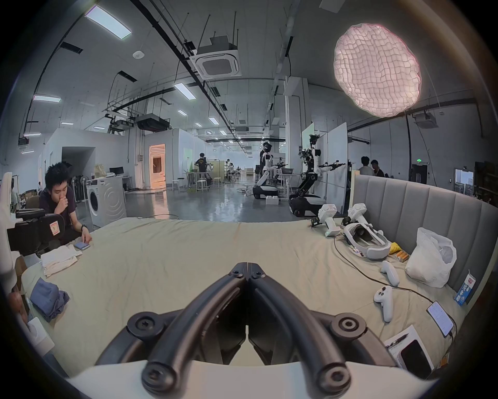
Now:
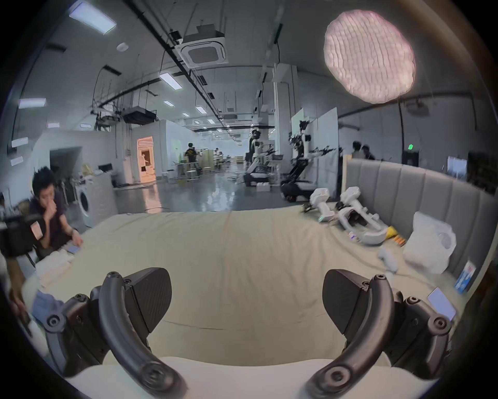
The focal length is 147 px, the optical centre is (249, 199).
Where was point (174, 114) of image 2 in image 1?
[187, 123]
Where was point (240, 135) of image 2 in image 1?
[251, 148]
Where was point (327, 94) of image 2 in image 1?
[337, 108]
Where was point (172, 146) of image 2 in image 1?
[184, 155]
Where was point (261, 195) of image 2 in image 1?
[270, 208]
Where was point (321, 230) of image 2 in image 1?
[327, 244]
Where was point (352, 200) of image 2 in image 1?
[359, 216]
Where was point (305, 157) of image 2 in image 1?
[314, 171]
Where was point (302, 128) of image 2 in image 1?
[312, 143]
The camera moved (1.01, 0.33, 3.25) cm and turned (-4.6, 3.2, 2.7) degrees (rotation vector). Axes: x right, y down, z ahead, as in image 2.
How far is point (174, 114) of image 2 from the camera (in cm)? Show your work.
In image 1: (187, 123)
Lens distortion: too large to triangulate
Estimated depth ≈ 602.3 cm
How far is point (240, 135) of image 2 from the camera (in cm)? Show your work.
In image 1: (251, 148)
Lens distortion: small
With the camera's turn undone = (251, 148) rotated by (4.6, -3.2, -2.7) degrees = (240, 134)
Shift in y = 134 - 135 = -1 px, too small to triangulate
Estimated depth ≈ 651.3 cm
